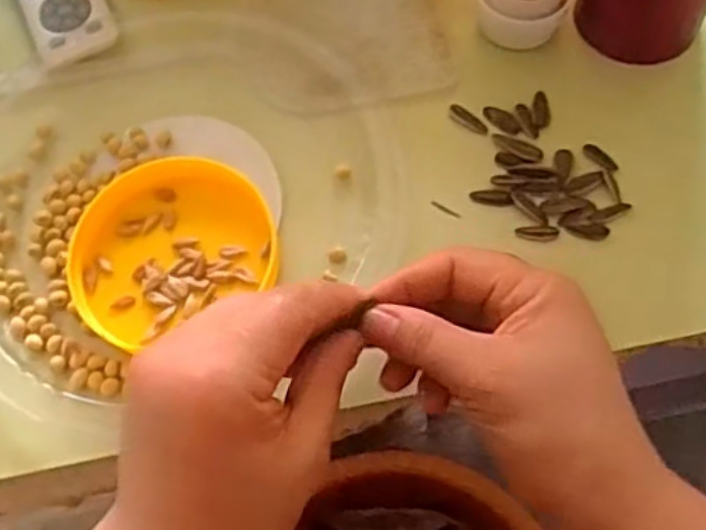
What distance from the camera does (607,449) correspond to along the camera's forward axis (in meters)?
0.27

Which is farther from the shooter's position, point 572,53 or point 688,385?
point 688,385

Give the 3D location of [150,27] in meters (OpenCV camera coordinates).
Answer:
(-0.117, -0.137, 0.443)

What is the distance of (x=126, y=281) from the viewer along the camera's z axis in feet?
1.25

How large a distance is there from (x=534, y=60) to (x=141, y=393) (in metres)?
0.28

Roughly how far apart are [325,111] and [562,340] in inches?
7.81

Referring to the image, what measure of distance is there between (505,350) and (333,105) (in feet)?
0.62

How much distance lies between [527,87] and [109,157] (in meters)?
0.23

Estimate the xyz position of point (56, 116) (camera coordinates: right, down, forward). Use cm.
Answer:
(-16.3, -8.2, 42.5)

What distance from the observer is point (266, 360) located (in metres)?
0.26

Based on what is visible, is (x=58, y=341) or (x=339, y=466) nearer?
(x=58, y=341)

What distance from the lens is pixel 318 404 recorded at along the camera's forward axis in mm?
287

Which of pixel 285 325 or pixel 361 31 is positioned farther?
pixel 361 31

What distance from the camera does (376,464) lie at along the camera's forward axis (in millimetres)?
574

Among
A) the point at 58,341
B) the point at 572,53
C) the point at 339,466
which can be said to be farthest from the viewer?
the point at 339,466

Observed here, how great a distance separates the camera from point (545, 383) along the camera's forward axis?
271 mm

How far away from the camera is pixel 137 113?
429 millimetres

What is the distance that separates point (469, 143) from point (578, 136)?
2.25 inches

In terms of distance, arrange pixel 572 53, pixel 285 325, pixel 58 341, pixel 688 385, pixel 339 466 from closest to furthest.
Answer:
pixel 285 325 < pixel 58 341 < pixel 572 53 < pixel 339 466 < pixel 688 385

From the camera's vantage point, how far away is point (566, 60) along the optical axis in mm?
424

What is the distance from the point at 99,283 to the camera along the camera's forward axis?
380 mm

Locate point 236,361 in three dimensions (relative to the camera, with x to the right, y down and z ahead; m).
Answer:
(-0.037, 0.031, 0.252)

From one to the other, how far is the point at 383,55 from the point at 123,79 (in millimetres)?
147
